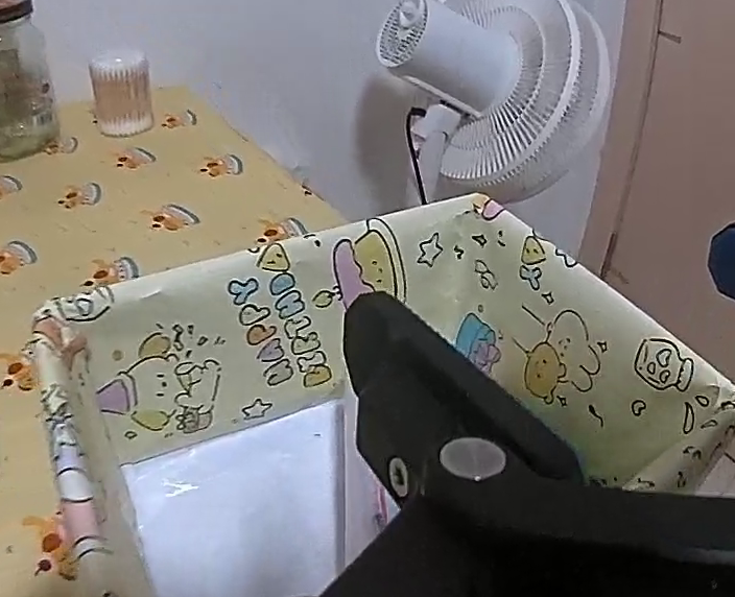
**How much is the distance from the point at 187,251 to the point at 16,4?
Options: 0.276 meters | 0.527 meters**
0.276 meters

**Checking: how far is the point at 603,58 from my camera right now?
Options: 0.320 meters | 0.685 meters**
0.685 meters

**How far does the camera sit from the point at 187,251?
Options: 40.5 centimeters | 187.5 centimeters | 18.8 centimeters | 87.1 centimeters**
40.5 centimeters

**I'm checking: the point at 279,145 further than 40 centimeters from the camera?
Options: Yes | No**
Yes

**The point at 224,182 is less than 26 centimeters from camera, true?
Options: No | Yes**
No

